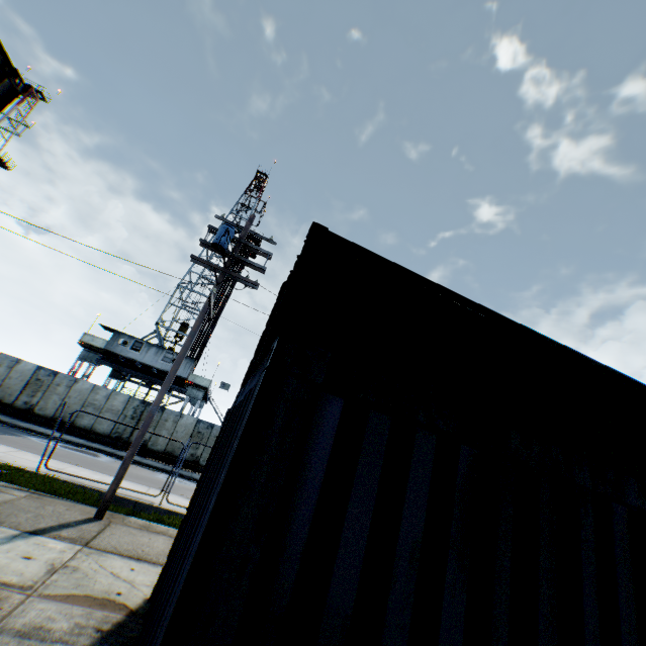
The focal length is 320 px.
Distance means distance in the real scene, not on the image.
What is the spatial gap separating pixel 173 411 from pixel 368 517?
25.4 meters

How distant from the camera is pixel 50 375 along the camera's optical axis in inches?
866

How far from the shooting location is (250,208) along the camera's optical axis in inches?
1632

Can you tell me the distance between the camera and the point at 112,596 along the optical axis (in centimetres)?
477

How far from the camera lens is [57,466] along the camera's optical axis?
1152 cm

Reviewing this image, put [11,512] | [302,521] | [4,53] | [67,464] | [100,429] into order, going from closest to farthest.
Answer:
1. [302,521]
2. [4,53]
3. [11,512]
4. [67,464]
5. [100,429]

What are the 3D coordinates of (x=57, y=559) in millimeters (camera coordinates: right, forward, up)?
(-4345, 5293, -3846)

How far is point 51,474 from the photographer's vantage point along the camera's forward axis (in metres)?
9.75

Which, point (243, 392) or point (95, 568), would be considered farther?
point (95, 568)

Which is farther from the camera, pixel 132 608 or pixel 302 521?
pixel 132 608

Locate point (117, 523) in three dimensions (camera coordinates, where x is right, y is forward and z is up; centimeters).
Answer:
(-499, 788, -484)

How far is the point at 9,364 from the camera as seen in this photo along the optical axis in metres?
21.5

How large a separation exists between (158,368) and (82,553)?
23.8 metres

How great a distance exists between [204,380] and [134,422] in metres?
7.44

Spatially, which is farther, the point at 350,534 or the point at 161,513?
the point at 161,513

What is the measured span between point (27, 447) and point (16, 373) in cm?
1056

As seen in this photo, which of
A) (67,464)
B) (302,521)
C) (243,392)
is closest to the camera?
(302,521)

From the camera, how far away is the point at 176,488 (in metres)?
15.9

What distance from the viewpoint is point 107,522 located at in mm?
7719

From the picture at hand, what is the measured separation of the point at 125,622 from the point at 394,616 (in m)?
4.83

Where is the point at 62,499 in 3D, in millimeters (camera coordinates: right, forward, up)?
(-6626, 8222, -4466)

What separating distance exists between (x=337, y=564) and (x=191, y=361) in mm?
29551

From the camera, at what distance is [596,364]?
6507mm
